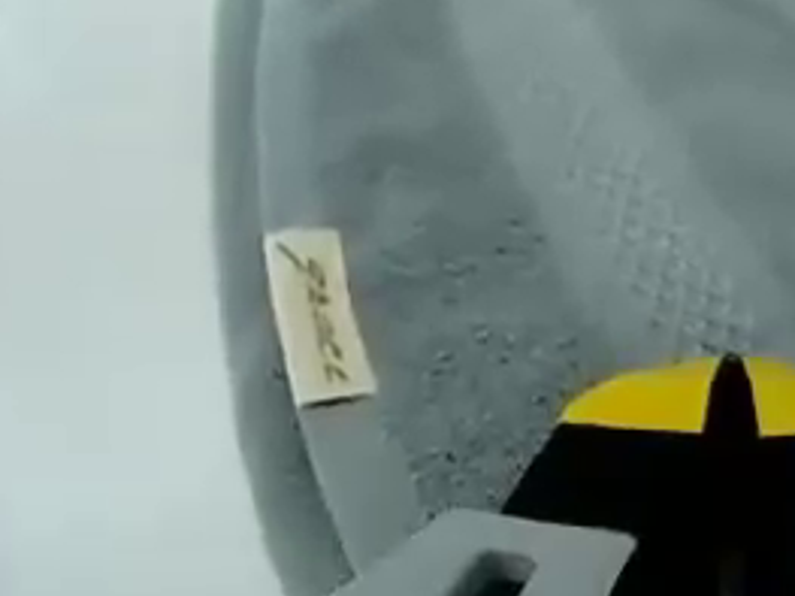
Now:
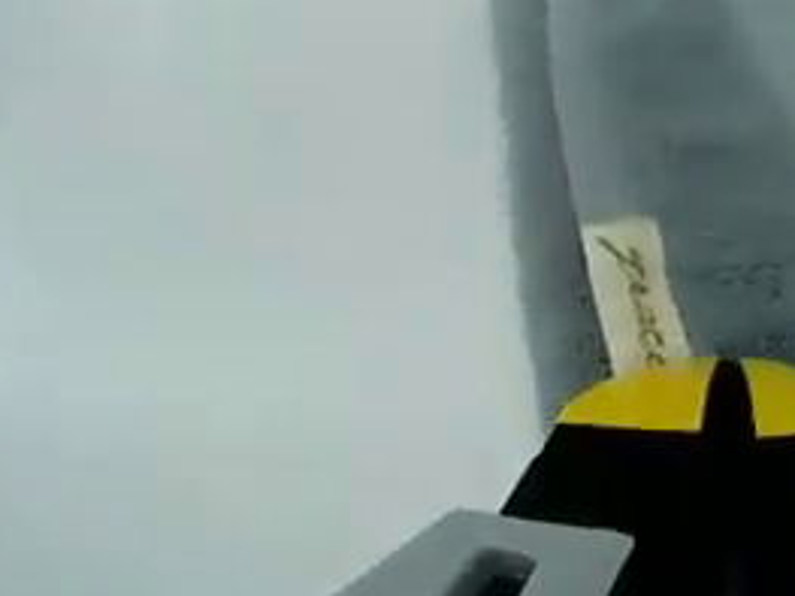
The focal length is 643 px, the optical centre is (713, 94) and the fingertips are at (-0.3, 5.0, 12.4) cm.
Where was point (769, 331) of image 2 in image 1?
[451, 338]
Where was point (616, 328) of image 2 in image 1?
[295, 343]
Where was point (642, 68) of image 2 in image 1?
[344, 65]
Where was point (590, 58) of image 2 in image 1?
[296, 60]
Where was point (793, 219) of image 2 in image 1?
[485, 217]
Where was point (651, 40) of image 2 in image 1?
[357, 36]
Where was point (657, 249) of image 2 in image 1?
[337, 258]
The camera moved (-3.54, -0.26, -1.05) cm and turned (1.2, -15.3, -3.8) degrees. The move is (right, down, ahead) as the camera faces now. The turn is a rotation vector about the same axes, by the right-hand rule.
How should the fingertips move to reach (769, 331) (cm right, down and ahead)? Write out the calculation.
Same point in image 1: (451, 338)
Lens distortion: too large to triangulate
Estimated depth ≈ 13.0 cm
Right of the camera ≈ 1.2 cm
Down from the camera ≈ 5.0 cm
Offset = (right, down, depth) − fingertips = (1.2, 5.0, 13.0) − (-0.3, 5.0, 12.4) = (1.5, 0.0, 0.6) cm
Between the fingers? maybe
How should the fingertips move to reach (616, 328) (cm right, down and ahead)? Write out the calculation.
Same point in image 1: (295, 343)
Lens distortion: too large to triangulate
Estimated depth ≈ 12.8 cm
Right of the camera ≈ -2.1 cm
Down from the camera ≈ 4.9 cm
Offset = (right, down, depth) − fingertips = (-2.1, 4.9, 12.8) − (-0.3, 5.0, 12.4) = (-1.8, -0.1, 0.4) cm
Between the fingers? yes
